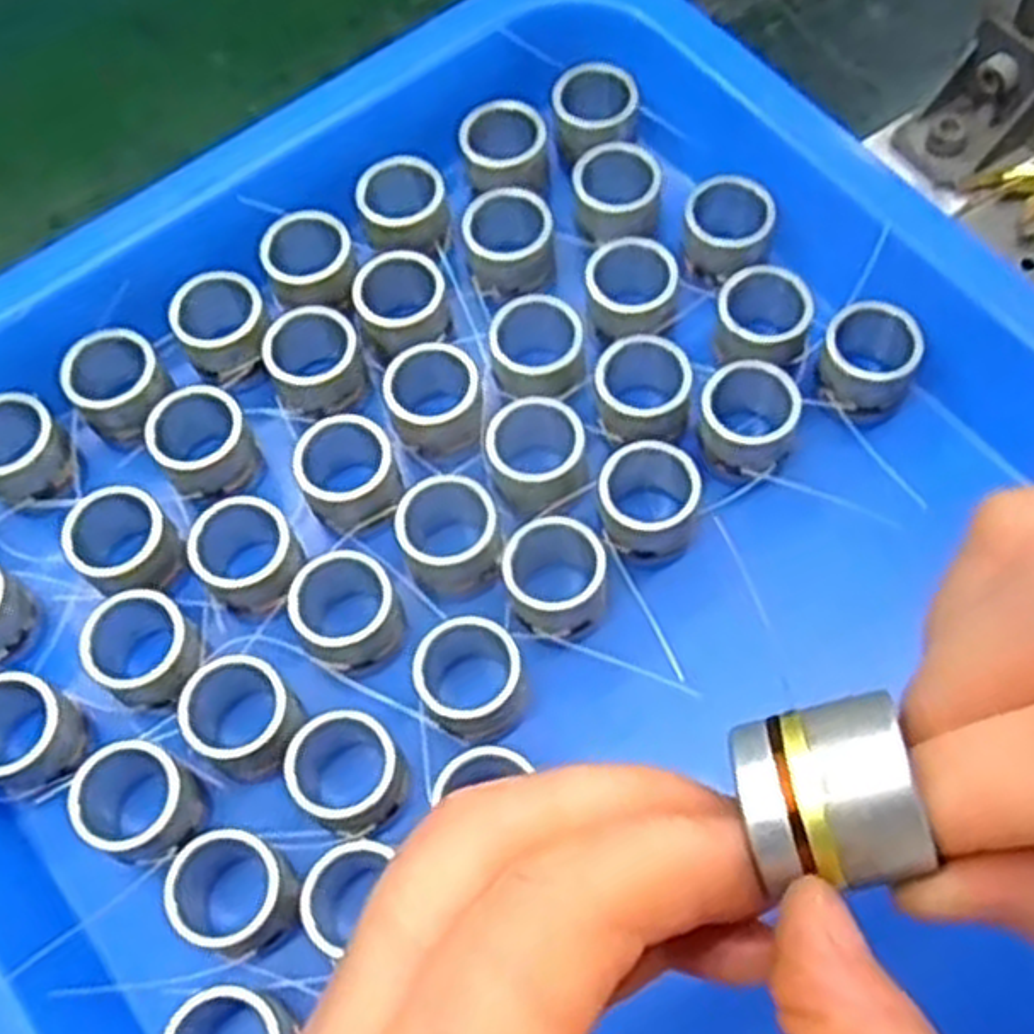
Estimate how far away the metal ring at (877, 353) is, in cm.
31.4
